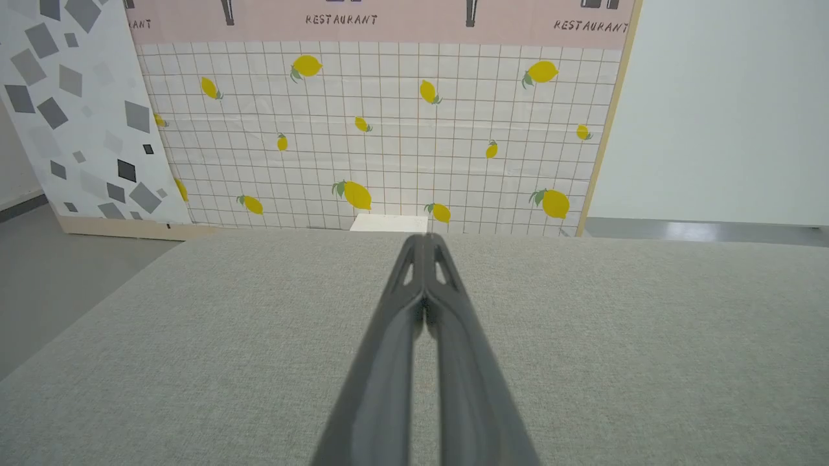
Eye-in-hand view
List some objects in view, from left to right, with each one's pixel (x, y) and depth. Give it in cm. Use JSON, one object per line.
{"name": "white board", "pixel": [73, 91], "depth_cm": 85.6}
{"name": "lemon print backdrop board", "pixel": [471, 116], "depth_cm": 82.3}

